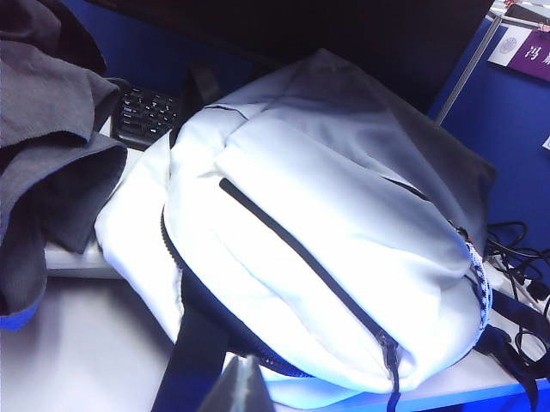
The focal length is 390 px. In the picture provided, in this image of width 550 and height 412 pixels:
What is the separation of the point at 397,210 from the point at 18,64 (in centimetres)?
34.7

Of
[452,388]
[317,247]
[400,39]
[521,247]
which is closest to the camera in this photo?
[317,247]

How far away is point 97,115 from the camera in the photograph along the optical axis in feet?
1.038

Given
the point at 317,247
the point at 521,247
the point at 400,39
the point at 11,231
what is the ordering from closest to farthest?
the point at 11,231 → the point at 317,247 → the point at 400,39 → the point at 521,247

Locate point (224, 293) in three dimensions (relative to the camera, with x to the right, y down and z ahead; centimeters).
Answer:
(-4.1, 6.2, 27.7)

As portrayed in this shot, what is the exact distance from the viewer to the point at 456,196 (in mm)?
458

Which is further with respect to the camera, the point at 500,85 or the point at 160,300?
the point at 500,85

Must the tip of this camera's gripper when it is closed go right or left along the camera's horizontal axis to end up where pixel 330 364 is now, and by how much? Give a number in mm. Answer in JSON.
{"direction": "right", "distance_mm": 44}

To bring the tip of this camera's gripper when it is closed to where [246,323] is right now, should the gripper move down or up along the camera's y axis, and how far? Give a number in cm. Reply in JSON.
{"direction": "down", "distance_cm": 4.5}

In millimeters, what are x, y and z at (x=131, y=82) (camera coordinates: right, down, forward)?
(-255, -210, 660)

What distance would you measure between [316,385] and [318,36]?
1.631 feet

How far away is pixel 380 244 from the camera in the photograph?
36.1 cm

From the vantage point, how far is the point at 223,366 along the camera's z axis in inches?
10.88

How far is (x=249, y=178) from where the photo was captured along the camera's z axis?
0.975ft

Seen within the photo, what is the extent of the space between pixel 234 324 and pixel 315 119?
253 mm

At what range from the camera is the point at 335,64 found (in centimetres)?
52.1

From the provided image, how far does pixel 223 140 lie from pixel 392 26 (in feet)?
1.310

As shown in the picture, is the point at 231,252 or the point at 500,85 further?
the point at 500,85

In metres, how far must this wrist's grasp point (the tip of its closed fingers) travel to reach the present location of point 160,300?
0.192

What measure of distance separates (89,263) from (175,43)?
1.508 ft

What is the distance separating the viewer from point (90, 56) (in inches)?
14.04

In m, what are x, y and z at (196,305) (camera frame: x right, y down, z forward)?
(-0.063, 0.072, 0.285)

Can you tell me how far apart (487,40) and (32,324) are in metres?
1.000

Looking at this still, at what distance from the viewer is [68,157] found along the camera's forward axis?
0.247m

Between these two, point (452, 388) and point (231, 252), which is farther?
point (452, 388)

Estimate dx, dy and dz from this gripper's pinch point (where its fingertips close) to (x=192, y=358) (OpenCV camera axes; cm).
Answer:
(-5.2, 6.5, 17.2)

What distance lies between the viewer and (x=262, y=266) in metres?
0.283
